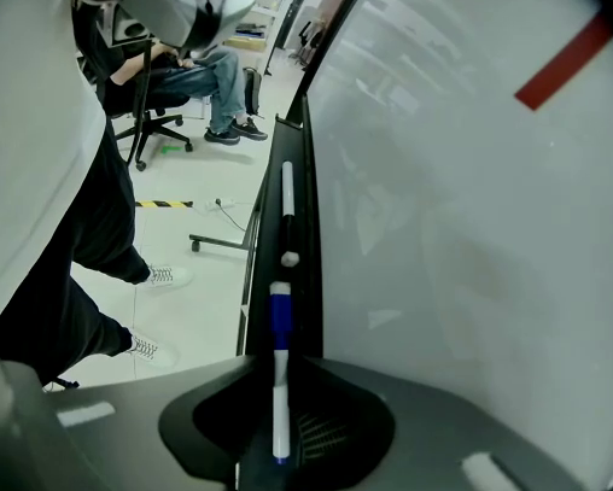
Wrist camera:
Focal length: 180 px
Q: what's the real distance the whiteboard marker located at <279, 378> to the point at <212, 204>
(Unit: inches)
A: 40.5 inches
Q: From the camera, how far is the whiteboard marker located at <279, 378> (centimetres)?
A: 10.0 centimetres
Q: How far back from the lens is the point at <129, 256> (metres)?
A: 0.381 metres
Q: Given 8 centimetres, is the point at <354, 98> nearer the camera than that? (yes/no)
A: no
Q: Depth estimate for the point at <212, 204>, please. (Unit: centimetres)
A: 93.6 centimetres
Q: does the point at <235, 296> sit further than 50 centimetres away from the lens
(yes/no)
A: yes
